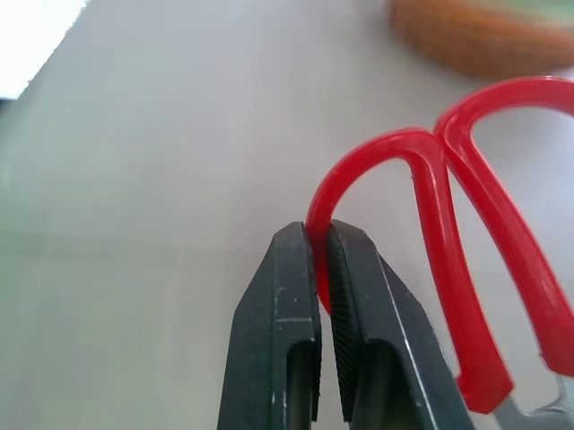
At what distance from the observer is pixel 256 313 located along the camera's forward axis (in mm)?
63

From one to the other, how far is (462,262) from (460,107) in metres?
0.04

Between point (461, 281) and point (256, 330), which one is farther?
point (461, 281)

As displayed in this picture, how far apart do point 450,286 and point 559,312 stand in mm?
23

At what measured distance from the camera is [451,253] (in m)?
0.09

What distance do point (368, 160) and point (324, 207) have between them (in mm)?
16

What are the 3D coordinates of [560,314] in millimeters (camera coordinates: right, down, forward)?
(62, 23, 79)

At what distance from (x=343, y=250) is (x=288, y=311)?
0.81 inches

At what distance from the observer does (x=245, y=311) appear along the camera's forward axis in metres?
0.07

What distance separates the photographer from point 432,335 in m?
0.06

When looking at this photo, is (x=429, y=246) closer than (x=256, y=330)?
No

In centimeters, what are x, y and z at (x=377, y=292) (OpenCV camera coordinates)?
(1.7, 1.4, 6.5)

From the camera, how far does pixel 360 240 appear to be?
79mm

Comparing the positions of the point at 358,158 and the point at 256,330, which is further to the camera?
the point at 358,158

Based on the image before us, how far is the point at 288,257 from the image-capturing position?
7.4cm

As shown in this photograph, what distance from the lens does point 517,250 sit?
0.281ft

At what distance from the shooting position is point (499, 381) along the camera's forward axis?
0.08m

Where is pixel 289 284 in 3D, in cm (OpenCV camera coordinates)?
(0.0, 1.3, 6.6)

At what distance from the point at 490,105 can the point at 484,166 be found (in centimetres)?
2.0

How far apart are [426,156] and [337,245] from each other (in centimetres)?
3.5

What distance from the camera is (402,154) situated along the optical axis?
91 mm
